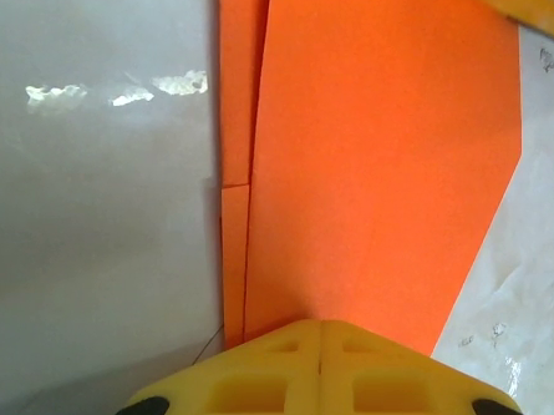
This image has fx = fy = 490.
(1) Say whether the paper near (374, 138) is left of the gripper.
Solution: no
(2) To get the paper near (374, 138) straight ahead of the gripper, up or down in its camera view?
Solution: up
